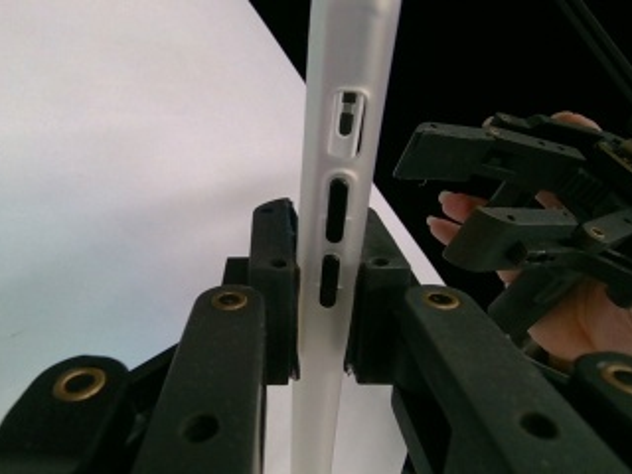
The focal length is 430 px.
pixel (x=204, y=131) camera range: 0.32 meters
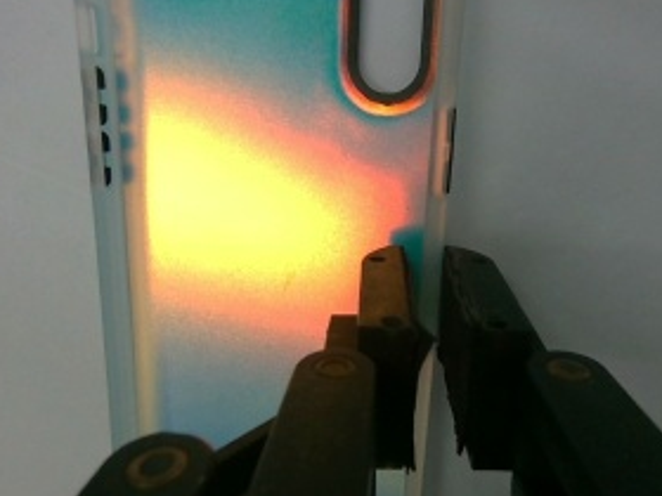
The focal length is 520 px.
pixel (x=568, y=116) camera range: 0.09 meters
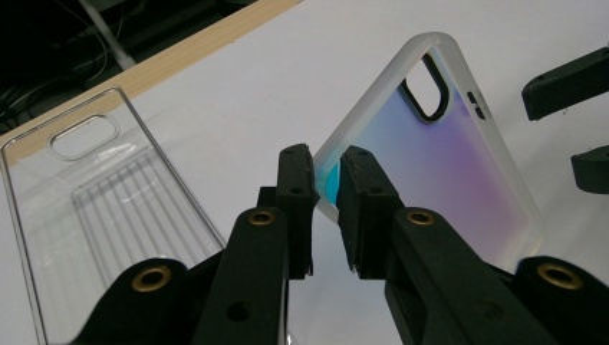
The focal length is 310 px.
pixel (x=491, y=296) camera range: 0.05 meters
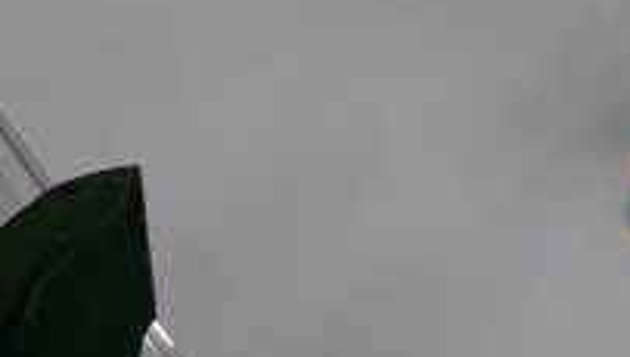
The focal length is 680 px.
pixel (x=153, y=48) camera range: 0.32 meters
